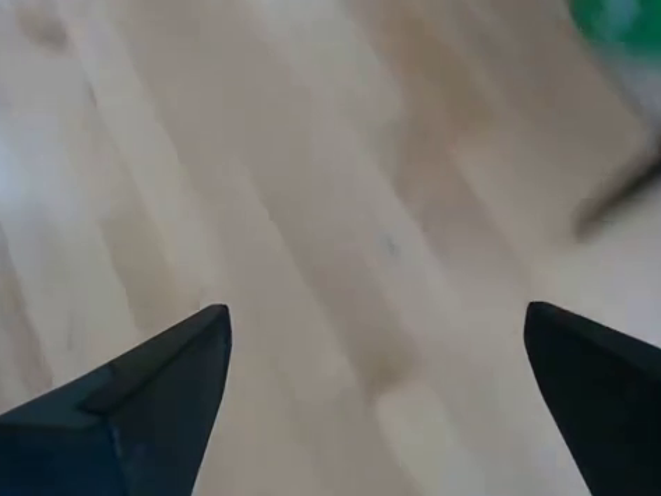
The surface at (77, 303) and the shelf at (375, 326) are 25.8 centimeters apart.
Looking at the surface at (341, 50) and the shelf at (375, 326), the camera sits closer to the shelf at (375, 326).
The distance from the camera to the surface at (576, 62) is 32.9 centimeters.
